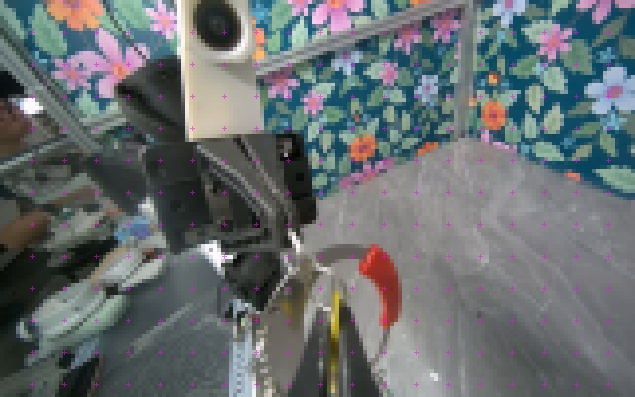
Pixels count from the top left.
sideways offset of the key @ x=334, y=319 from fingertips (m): 0.002 to the right
